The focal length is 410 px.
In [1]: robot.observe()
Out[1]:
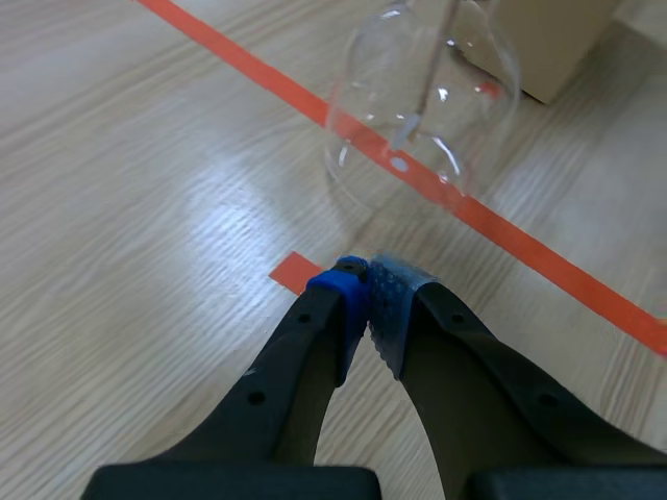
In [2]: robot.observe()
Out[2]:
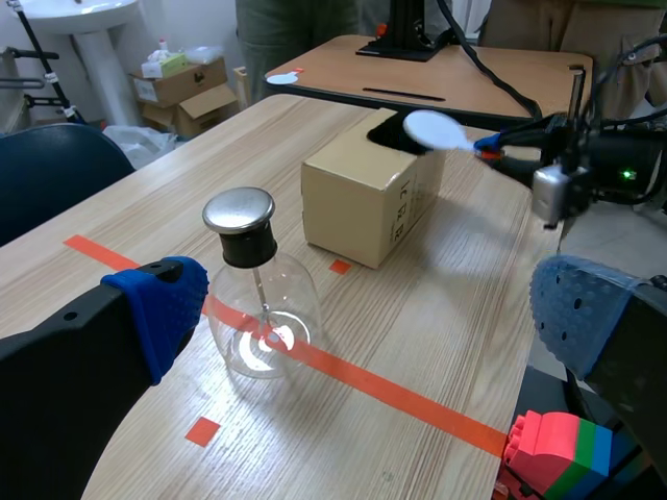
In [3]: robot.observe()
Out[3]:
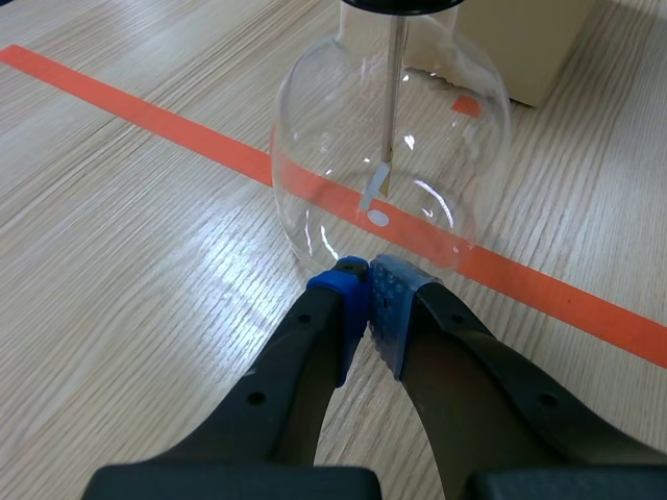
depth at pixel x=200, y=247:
20.1 cm
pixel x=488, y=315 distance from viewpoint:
17.9 cm
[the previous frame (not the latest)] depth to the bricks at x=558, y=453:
25.6 cm
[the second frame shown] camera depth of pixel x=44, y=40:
199.7 cm
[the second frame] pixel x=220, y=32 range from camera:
232.3 cm
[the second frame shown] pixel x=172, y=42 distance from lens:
223.6 cm
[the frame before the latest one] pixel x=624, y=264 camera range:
155.7 cm
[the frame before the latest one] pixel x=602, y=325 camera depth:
8.4 cm
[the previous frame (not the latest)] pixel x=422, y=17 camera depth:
102.7 cm
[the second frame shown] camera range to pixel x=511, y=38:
100.7 cm
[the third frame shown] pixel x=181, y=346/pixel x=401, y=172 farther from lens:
pixel x=401, y=172
